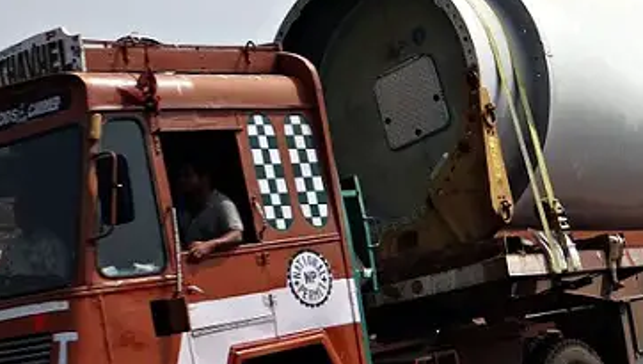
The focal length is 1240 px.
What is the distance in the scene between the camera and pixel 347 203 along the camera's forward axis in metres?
7.51

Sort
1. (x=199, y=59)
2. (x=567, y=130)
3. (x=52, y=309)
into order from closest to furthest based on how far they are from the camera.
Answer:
(x=52, y=309)
(x=199, y=59)
(x=567, y=130)

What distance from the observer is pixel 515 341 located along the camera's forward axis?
813 centimetres

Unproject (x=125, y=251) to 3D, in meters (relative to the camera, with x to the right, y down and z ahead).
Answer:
(-0.93, 0.33, 6.03)

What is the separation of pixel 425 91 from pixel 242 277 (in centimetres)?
263

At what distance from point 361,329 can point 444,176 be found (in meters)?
1.50

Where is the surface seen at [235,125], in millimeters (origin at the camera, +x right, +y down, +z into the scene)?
(-461, -306, 6788)

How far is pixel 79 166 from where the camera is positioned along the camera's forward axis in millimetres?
6087

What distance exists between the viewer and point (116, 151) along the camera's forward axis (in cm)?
614

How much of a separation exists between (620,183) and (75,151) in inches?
183

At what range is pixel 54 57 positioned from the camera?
250 inches

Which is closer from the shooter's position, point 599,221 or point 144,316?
point 144,316

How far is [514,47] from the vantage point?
8.43m

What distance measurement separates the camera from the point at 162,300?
606 cm

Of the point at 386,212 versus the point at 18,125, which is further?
the point at 386,212

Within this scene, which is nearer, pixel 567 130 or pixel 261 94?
pixel 261 94

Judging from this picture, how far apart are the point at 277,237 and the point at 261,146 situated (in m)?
0.51

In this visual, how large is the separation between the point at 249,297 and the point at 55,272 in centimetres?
102

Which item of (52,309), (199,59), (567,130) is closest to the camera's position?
(52,309)

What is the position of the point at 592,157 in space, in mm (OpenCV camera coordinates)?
(1966, -183, 8868)

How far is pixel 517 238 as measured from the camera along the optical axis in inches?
307

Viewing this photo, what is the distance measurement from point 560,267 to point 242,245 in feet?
8.10

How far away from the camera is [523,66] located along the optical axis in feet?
27.6
